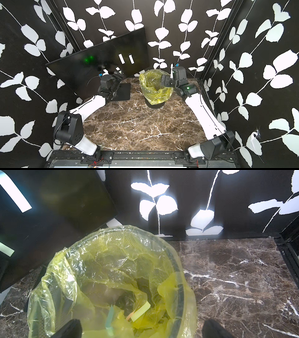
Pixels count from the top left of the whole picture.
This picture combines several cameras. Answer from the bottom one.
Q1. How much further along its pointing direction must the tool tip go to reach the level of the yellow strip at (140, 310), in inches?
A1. That'd be 7.9 in.

